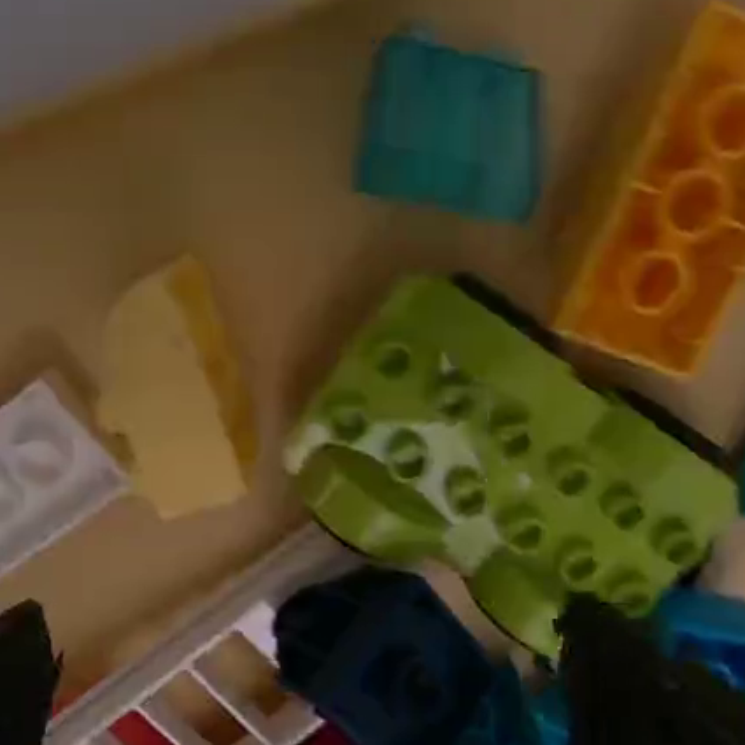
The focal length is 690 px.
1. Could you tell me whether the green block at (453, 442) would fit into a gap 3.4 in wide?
Yes
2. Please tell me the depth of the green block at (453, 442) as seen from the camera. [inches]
Looks like 6 in.
